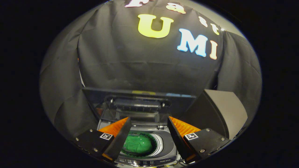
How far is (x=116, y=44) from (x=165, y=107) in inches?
23.54

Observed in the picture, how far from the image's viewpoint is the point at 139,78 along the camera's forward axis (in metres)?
0.69

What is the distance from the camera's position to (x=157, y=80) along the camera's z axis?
2.426 ft

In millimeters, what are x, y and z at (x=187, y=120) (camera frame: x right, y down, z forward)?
(195, 207, 333)

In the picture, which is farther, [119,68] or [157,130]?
[119,68]

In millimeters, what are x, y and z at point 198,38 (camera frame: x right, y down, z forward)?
(498, -581, 523)

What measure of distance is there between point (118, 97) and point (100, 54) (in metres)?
0.50

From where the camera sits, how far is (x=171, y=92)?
85.0cm

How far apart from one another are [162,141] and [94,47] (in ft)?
2.73

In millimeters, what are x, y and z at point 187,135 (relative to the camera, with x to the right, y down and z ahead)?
(44, 66, 65)

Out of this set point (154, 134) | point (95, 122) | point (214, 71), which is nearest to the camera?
point (154, 134)

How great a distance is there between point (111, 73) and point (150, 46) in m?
0.42

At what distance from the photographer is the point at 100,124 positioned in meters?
0.26

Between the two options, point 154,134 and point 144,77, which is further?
point 144,77

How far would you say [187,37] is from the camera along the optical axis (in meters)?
0.53

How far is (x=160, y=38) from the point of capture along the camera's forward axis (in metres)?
0.53

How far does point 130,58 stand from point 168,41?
0.39m

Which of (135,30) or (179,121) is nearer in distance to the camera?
(179,121)

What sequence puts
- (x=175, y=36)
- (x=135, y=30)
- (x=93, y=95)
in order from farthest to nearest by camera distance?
(x=175, y=36) → (x=135, y=30) → (x=93, y=95)

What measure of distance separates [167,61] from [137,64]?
272mm

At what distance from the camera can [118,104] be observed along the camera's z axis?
19.9cm

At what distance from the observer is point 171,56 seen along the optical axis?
0.63 meters

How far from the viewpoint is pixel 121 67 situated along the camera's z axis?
582 millimetres
